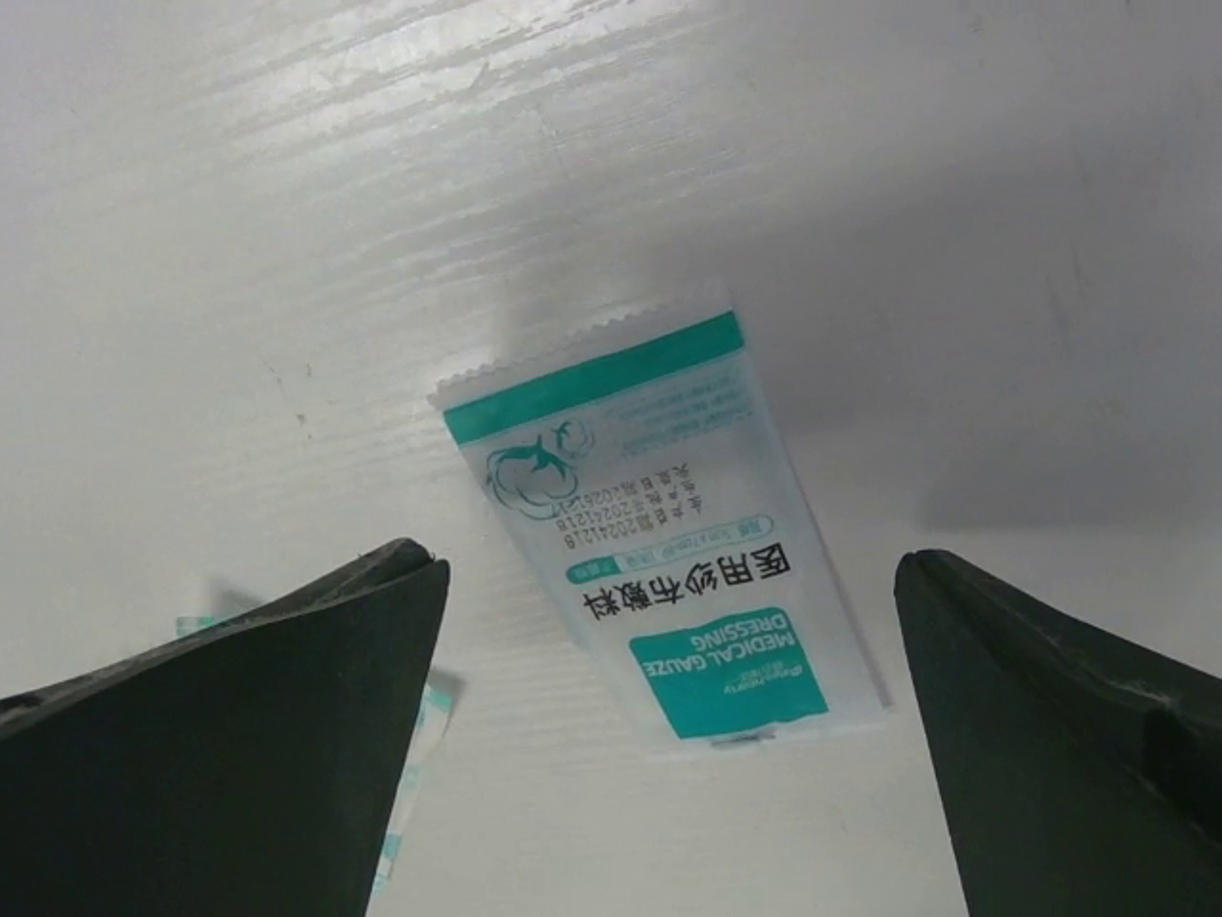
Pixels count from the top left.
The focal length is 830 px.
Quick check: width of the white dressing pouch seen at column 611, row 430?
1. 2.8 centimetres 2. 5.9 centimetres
2. 5.9 centimetres
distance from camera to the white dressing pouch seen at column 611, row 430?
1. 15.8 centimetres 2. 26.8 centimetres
1. 15.8 centimetres
